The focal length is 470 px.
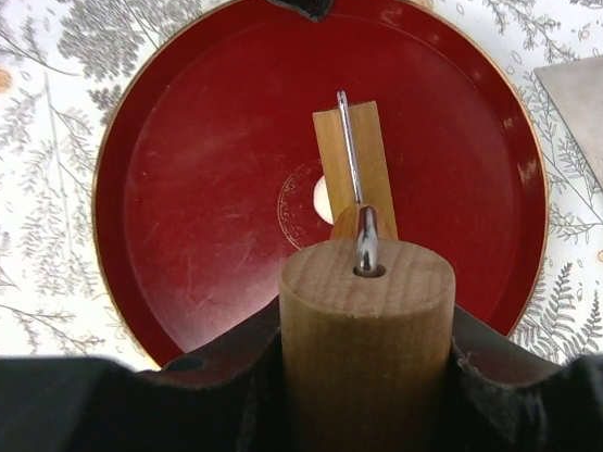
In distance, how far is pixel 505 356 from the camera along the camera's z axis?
0.075m

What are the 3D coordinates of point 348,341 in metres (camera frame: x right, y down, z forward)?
(0.008, 0.019, 0.078)

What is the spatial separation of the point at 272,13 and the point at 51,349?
0.278 m

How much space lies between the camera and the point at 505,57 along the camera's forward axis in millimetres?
333

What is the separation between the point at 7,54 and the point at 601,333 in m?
0.471

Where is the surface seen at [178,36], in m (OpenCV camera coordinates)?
(-0.081, -0.127, 0.326)

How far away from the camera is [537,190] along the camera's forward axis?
0.310 metres

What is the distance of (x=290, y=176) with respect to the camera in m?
0.336

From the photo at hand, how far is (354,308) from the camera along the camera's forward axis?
80mm

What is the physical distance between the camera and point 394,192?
332mm

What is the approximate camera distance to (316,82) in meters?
0.337

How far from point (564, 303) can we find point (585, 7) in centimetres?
22.8

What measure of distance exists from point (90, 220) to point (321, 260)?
29.0cm

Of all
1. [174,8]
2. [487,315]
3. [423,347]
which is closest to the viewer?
[423,347]

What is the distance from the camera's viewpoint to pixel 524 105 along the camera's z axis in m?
0.304

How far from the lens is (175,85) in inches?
13.47

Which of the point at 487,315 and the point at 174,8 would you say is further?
the point at 174,8

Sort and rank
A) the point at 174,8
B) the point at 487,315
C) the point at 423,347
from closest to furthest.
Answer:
the point at 423,347
the point at 487,315
the point at 174,8

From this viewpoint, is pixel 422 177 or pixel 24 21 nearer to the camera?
pixel 422 177

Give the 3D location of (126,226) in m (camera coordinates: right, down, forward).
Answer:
(-0.118, 0.000, 0.340)

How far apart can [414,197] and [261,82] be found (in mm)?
137

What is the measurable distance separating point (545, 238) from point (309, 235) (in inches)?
6.47
